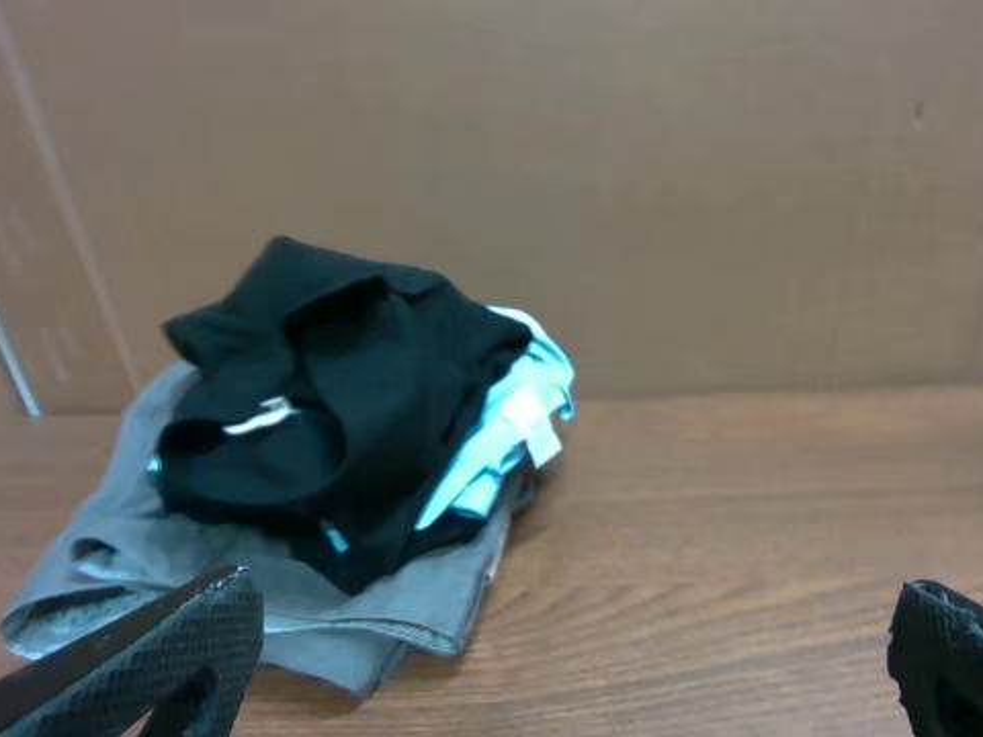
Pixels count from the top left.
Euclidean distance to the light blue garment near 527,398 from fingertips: 336 millimetres
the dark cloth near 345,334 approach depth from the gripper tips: 273 millimetres
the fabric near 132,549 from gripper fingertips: 333 millimetres
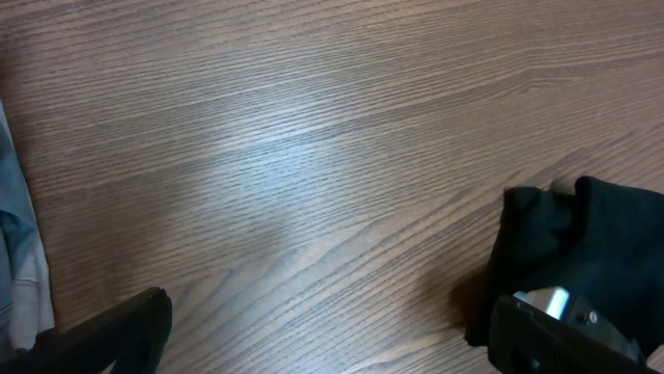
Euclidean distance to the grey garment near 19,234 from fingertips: 205 millimetres
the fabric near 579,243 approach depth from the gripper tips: 202 millimetres
